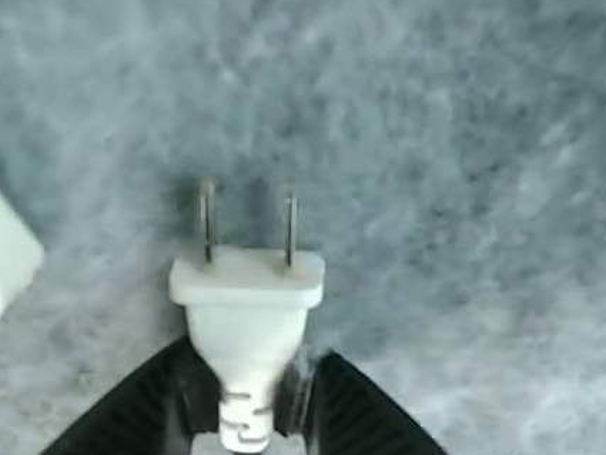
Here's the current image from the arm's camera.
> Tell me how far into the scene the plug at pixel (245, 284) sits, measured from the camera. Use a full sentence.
Along the camera's viewing axis, the plug at pixel (245, 284) is 102mm out.
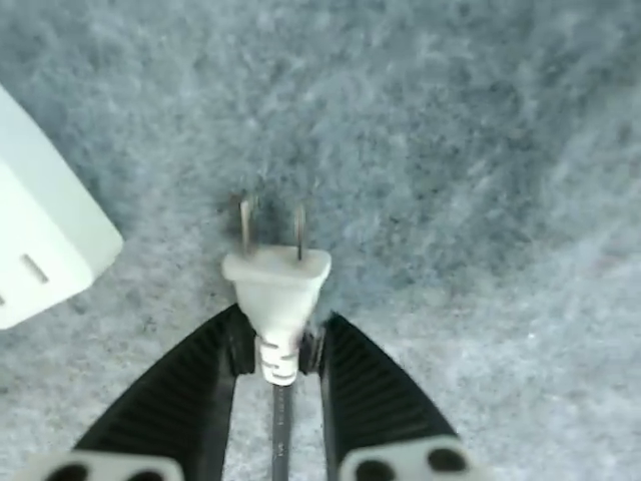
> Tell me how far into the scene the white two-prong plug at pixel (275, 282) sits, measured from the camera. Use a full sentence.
Along the camera's viewing axis, the white two-prong plug at pixel (275, 282) is 106mm out.
